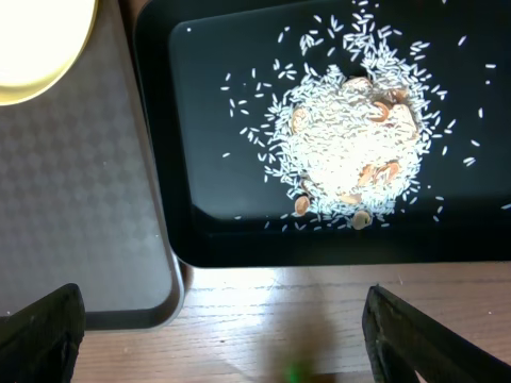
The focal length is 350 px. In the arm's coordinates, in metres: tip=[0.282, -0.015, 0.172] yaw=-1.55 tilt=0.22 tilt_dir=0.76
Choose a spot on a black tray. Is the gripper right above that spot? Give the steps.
Black tray: at (202, 38)
Spot straight below the gripper: (256, 173)
Error right in the image ≈ -0.041 m
Error up in the image ≈ 0.098 m
Image right, in the arm's axes = (cos(yaw), sin(yaw)) = (cos(-1.55), sin(-1.55)) = (0.021, -1.000)
Image up, in the arm's axes = (-sin(yaw), cos(yaw)) = (1.000, 0.021)
Move = error right × image right + error up × image up = -0.041 × (0.021, -1.000) + 0.098 × (1.000, 0.021) = (0.097, 0.043) m
New position = tip + move = (0.282, -0.015) + (0.097, 0.043) = (0.379, 0.028) m
Length of the move = √(0.097² + 0.043²) = 0.106 m
Lined up (within 0.02 m)? 0.106 ≥ 0.02, so no
